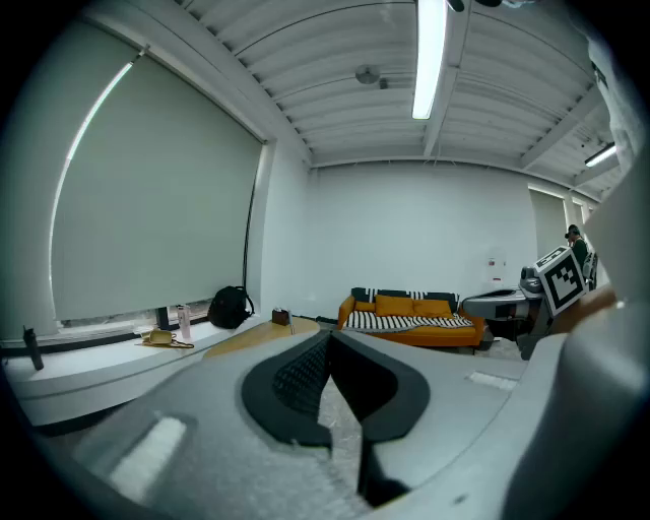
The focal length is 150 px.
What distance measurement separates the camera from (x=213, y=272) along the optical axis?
1.281m

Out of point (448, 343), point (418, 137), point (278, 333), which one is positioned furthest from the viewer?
point (418, 137)

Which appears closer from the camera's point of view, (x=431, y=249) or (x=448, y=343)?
(x=448, y=343)

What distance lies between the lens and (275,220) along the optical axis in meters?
1.785

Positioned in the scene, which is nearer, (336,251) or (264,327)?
(264,327)

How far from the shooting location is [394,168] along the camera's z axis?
85.18 inches

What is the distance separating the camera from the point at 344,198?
2415 millimetres

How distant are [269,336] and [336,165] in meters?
2.721

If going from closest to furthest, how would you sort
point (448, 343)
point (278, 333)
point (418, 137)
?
point (278, 333), point (448, 343), point (418, 137)

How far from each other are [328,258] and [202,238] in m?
1.754

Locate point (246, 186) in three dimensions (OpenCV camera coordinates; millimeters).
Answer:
(-926, -820, 1566)

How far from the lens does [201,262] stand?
1154 millimetres

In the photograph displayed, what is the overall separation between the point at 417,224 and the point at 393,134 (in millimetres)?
1376

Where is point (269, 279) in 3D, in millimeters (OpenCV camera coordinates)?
(-669, 264, 1736)

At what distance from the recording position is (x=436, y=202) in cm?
195.9

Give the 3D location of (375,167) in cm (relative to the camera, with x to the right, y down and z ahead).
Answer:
(79.9, -148.9, 226.1)

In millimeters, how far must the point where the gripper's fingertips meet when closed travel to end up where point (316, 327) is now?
1322

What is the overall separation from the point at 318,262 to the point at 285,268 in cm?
63.9

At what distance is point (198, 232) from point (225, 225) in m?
0.306

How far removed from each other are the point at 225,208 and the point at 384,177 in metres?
2.264

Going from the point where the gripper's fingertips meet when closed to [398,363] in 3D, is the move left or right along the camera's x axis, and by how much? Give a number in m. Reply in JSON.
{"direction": "right", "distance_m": 0.027}

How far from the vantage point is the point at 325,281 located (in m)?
2.478

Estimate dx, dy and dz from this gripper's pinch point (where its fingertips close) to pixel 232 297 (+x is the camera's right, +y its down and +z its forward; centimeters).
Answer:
(-85.8, 30.5, 112.6)

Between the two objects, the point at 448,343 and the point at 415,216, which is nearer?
the point at 448,343

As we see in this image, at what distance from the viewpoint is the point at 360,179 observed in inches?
92.23

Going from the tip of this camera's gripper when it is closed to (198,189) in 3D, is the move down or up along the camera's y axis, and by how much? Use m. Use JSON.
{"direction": "up", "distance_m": 0.643}

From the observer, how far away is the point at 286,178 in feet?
6.340
